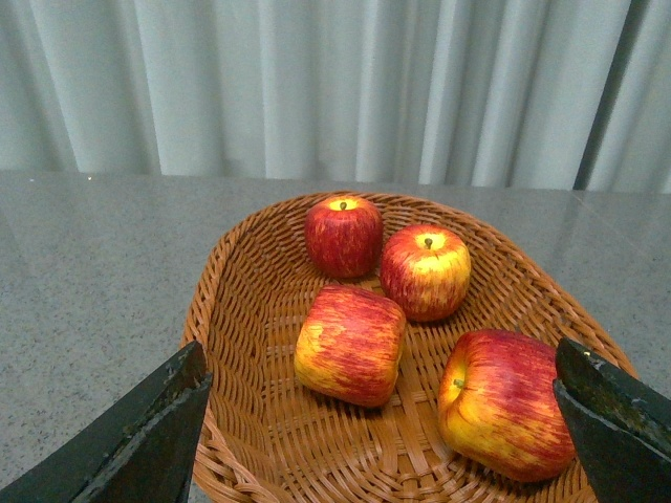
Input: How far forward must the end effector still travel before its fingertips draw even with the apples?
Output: 4 inches
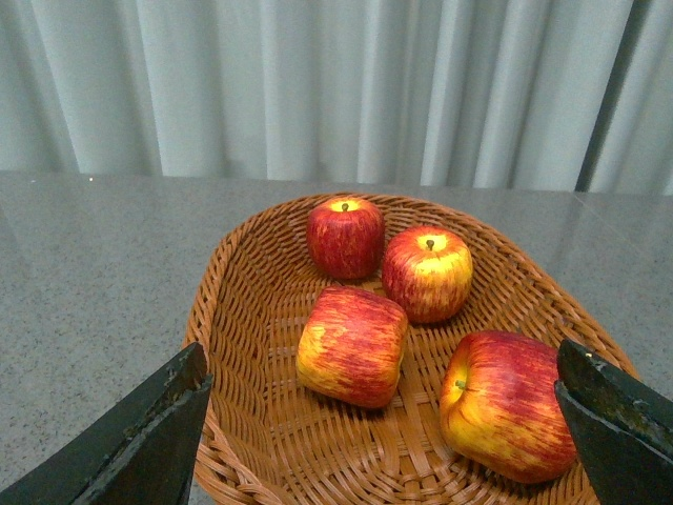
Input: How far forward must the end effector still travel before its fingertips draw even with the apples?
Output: 7 inches
